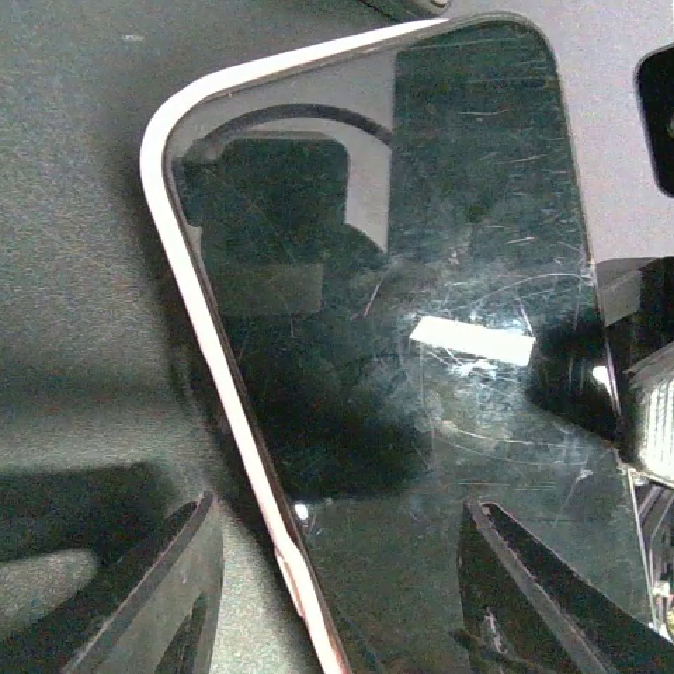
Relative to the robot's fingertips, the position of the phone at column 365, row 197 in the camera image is higher.
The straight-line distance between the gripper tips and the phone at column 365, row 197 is 0.062 meters.
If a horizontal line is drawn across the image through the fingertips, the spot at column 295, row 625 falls below it.
